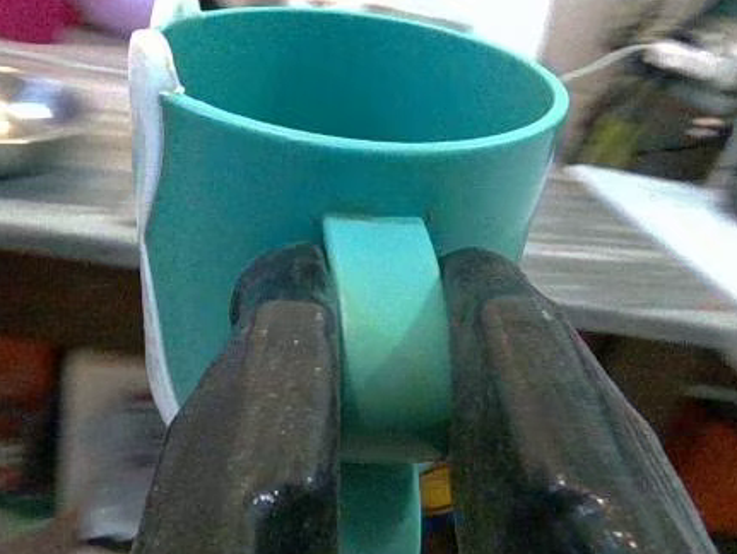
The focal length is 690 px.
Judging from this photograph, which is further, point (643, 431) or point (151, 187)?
point (151, 187)

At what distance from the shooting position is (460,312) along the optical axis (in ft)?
0.27

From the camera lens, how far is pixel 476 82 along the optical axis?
15.2cm

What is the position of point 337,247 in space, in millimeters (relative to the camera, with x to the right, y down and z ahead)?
(-4, -4, 91)

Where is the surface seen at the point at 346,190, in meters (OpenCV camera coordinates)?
(-0.003, -0.012, 0.095)

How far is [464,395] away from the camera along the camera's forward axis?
0.248 ft

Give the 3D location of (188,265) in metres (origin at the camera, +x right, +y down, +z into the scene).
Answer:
(-0.030, -0.002, 0.115)

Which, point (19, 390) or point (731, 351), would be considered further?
point (19, 390)

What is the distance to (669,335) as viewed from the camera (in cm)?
42.6

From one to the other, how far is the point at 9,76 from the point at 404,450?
17.09 inches

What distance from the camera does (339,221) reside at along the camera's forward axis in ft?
0.31

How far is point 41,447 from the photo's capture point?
0.97 m

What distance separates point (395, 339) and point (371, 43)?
0.10m

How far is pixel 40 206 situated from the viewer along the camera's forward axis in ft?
1.11

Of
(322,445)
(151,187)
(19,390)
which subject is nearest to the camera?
(322,445)

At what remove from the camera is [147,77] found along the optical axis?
0.336 ft

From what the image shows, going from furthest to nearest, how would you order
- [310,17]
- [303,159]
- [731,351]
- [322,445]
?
[731,351], [310,17], [303,159], [322,445]

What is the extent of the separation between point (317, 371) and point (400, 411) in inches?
0.67

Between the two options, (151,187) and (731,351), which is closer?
(151,187)

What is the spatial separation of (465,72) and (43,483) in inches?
41.12

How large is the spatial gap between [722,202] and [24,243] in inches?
25.11

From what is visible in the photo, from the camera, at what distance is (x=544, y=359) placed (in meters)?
0.07

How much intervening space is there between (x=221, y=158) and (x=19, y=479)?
1062 mm
